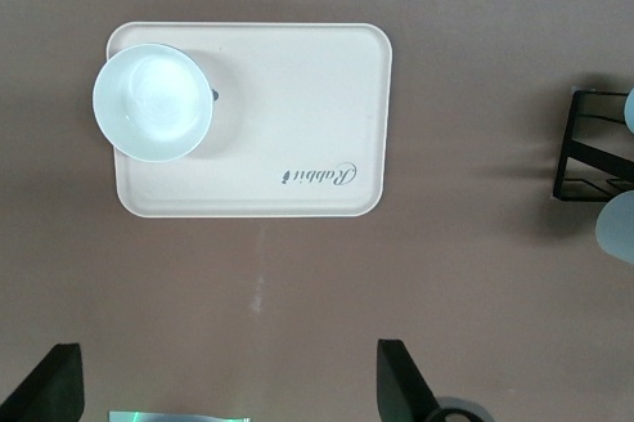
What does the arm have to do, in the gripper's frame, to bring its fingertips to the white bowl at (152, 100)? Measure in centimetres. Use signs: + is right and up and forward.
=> -11.0, 9.5, 38.2
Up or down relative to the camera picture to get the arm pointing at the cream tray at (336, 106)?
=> up
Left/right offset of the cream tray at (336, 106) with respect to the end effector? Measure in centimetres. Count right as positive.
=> 9.1
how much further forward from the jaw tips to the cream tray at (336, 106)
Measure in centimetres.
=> 40.6
